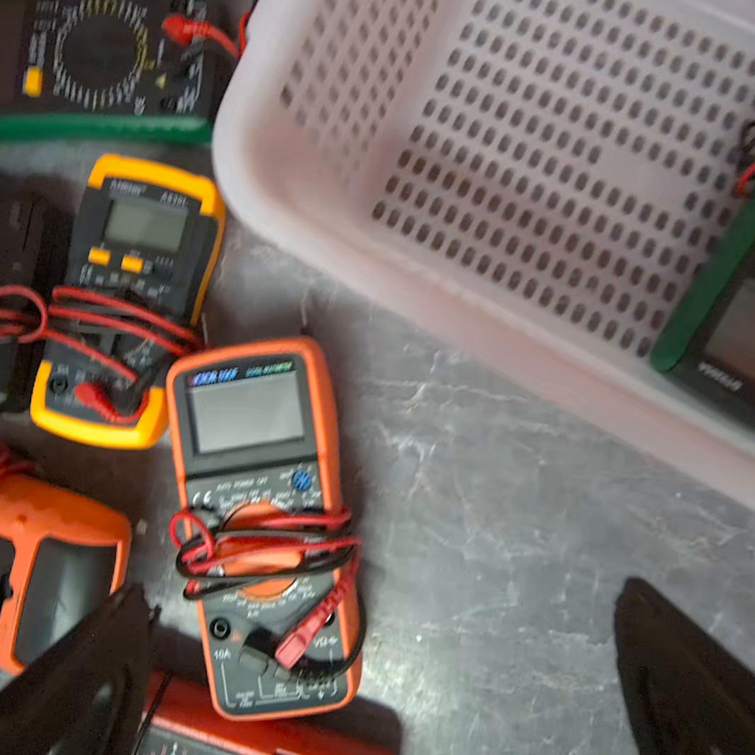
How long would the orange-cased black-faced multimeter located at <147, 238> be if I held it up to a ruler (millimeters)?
141 mm.
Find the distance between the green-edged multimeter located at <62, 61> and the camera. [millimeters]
274 mm.
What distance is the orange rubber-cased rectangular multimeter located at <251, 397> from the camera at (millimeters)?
238 mm.
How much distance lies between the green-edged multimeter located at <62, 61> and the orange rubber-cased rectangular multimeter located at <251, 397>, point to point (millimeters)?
215 mm.
